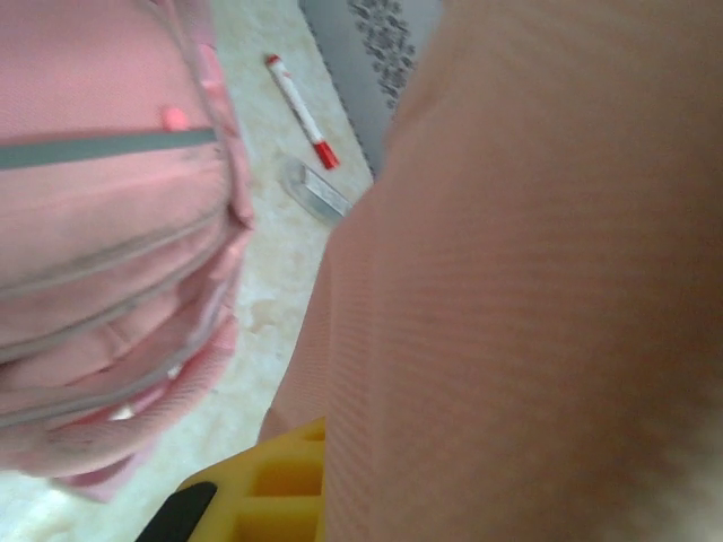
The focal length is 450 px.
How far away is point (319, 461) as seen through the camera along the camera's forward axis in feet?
0.23

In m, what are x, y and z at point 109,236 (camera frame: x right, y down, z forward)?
(-0.117, -0.018, 0.210)

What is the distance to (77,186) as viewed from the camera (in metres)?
0.19

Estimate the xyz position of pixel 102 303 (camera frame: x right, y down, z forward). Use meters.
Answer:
(-0.122, 0.014, 0.214)

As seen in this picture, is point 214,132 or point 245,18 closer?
point 214,132

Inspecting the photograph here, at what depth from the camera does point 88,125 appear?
0.665 ft

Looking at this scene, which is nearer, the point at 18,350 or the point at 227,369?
the point at 18,350

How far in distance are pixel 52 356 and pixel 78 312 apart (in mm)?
23

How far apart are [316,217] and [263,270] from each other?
126 millimetres

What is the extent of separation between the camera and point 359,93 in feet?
2.31

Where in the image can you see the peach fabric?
(531, 282)

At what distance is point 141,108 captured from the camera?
0.23 meters

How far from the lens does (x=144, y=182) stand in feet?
0.75

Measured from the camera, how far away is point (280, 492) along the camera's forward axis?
0.07m

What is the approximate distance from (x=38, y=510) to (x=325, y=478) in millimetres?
251

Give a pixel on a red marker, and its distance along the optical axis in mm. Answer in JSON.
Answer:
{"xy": [299, 111], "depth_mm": 531}

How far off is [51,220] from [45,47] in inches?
3.00

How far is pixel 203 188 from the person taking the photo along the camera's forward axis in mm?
268

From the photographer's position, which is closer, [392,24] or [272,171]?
[272,171]
